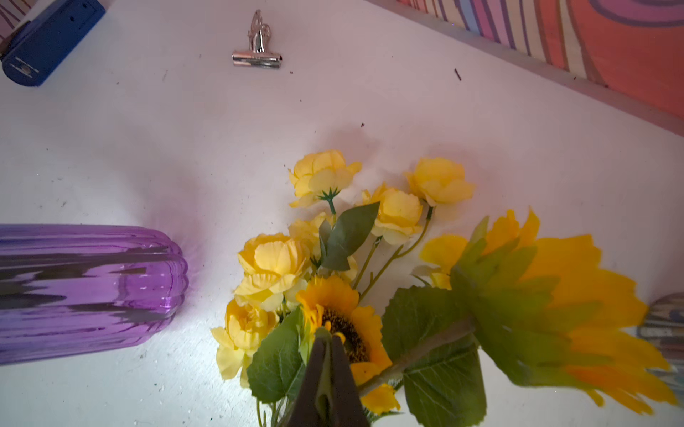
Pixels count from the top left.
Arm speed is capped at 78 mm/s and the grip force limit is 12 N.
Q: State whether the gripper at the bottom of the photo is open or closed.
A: The gripper looks closed, with its jaws together around a green stem.
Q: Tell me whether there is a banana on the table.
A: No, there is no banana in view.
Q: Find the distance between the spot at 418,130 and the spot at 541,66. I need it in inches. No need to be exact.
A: 6 inches
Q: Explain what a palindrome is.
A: A palindrome is a word or phrase that reads the same forwards and backwards.
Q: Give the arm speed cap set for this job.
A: 78 mm/s
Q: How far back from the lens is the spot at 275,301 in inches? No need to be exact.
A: 7 inches
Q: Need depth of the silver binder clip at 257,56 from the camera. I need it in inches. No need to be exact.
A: 12 inches
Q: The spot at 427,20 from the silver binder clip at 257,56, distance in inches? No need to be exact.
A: 8 inches
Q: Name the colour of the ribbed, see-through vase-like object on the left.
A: It is purple.
